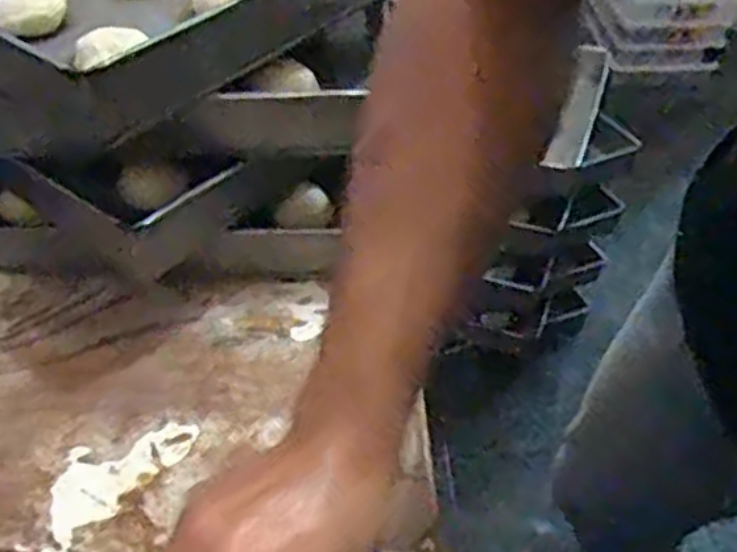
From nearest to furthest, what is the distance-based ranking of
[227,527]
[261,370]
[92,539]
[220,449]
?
[227,527]
[92,539]
[220,449]
[261,370]

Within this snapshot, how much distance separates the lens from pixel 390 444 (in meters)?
0.391

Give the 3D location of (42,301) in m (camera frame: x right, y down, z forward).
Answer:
(-0.275, 0.021, 0.687)

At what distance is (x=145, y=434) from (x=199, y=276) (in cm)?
14.8

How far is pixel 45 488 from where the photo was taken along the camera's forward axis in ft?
1.830

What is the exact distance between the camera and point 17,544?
52.4cm

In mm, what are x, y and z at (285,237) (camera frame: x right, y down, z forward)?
(-69, -32, 697)

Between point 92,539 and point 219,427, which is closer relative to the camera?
point 92,539

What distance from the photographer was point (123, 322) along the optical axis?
0.674 metres

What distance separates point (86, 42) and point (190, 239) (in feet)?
0.554

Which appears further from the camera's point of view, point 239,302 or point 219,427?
point 239,302

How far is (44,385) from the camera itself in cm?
62.1

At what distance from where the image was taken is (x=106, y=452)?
58.2cm

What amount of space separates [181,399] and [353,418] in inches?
10.59

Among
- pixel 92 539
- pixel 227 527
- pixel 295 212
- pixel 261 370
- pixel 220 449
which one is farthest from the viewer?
pixel 295 212

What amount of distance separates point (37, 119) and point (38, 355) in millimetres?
188

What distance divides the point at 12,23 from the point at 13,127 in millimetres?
82

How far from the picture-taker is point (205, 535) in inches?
14.13

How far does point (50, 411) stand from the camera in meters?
0.601

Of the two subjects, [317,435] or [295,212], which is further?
[295,212]

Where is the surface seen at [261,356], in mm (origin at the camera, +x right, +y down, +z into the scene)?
(-84, 64, 664)

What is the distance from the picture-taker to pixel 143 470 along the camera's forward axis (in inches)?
22.54

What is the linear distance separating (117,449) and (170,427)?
4.1 cm
